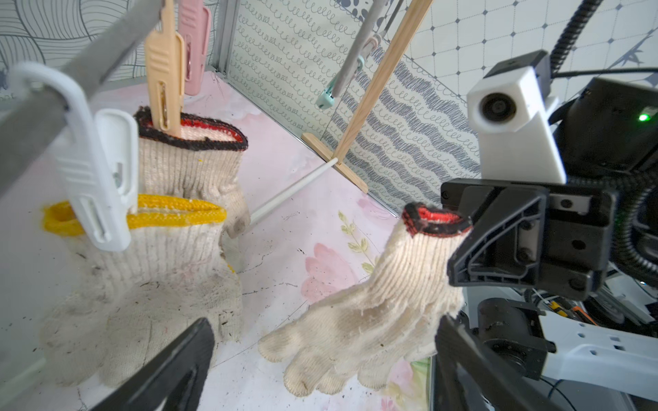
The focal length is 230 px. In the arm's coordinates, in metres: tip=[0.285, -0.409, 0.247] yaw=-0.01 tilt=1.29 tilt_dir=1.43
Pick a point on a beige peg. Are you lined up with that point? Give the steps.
Beige peg: at (166, 70)
Where the gripper would land, going straight down: (232, 401)
Offset right in the image ≈ -0.101 m
Offset up in the image ≈ 0.098 m
Image right, in the arm's axes = (cos(yaw), sin(yaw)) = (cos(-0.01), sin(-0.01)) = (1.000, -0.010)
Image up, in the arm's axes = (-sin(yaw), cos(yaw)) = (0.010, 1.000)
Move = offset right × image right + offset up × image up = -0.101 × (1.000, -0.010) + 0.098 × (0.010, 1.000) = (-0.100, 0.099) m
Target = tip + move = (0.285, -0.409) + (-0.100, 0.099) = (0.185, -0.310) m
Distance to move = √((-0.100)² + 0.099²) = 0.141 m
Lined up (within 0.02 m)? 0.141 ≥ 0.02, so no
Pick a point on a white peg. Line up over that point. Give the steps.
White peg: at (96, 170)
Where the gripper would land, going straight down: (232, 401)
Offset right in the image ≈ -0.093 m
Offset up in the image ≈ 0.031 m
Image right, in the arm's axes = (cos(yaw), sin(yaw)) = (cos(-0.01), sin(-0.01)) = (1.000, -0.010)
Image up, in the arm's axes = (-sin(yaw), cos(yaw)) = (0.010, 1.000)
Move = offset right × image right + offset up × image up = -0.093 × (1.000, -0.010) + 0.031 × (0.010, 1.000) = (-0.093, 0.032) m
Target = tip + move = (0.285, -0.409) + (-0.093, 0.032) = (0.192, -0.377) m
Distance to move = √((-0.093)² + 0.032²) = 0.098 m
Lined up before the move (within 0.02 m)? 0.098 ≥ 0.02, so no
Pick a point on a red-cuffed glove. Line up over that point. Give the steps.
Red-cuffed glove: at (192, 167)
Where the gripper would land, going straight down: (232, 401)
Offset right in the image ≈ -0.086 m
Offset up in the image ≈ 0.100 m
Image right, in the arm's axes = (cos(yaw), sin(yaw)) = (cos(-0.01), sin(-0.01)) = (1.000, -0.010)
Image up, in the arm's axes = (-sin(yaw), cos(yaw)) = (0.010, 1.000)
Move = offset right × image right + offset up × image up = -0.086 × (1.000, -0.010) + 0.100 × (0.010, 1.000) = (-0.085, 0.101) m
Target = tip + move = (0.285, -0.409) + (-0.085, 0.101) = (0.200, -0.308) m
Distance to move = √((-0.085)² + 0.101²) = 0.132 m
Lined up before the move (within 0.02 m)? 0.132 ≥ 0.02, so no
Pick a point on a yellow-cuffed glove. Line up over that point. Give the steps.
Yellow-cuffed glove: at (142, 256)
Where the gripper would land, going straight down: (232, 401)
Offset right in the image ≈ -0.086 m
Offset up in the image ≈ 0.036 m
Image right, in the arm's axes = (cos(yaw), sin(yaw)) = (cos(-0.01), sin(-0.01)) = (1.000, -0.010)
Image up, in the arm's axes = (-sin(yaw), cos(yaw)) = (0.010, 1.000)
Move = offset right × image right + offset up × image up = -0.086 × (1.000, -0.010) + 0.036 × (0.010, 1.000) = (-0.086, 0.037) m
Target = tip + move = (0.285, -0.409) + (-0.086, 0.037) = (0.199, -0.372) m
Distance to move = √((-0.086)² + 0.037²) = 0.094 m
Lined up before the move (within 0.02 m)? 0.094 ≥ 0.02, so no
